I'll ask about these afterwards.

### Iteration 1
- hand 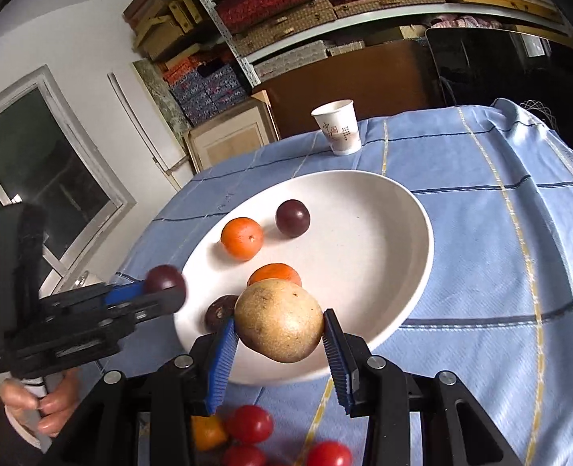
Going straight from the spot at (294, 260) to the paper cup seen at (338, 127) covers 9.4 in.
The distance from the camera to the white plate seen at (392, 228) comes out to 8.5 in.
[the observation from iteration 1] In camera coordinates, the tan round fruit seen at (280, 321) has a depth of 4.0 in.

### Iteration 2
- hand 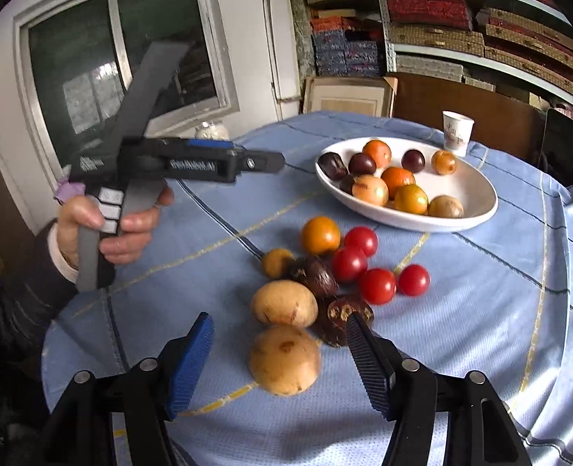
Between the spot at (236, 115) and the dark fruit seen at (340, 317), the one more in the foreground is the dark fruit seen at (340, 317).
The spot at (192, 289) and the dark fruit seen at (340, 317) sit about 5.4 in from each other.
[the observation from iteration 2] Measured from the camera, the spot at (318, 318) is 6.5 in away.
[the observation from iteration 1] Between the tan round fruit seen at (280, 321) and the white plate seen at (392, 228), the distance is 6.2 in.
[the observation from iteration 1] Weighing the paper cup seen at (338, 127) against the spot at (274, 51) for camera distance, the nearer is the paper cup seen at (338, 127).
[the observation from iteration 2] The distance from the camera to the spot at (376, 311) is 7.1 in.
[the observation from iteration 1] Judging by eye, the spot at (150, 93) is 49.2 in from the camera.
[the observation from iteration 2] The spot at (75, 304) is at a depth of 7.5 in.
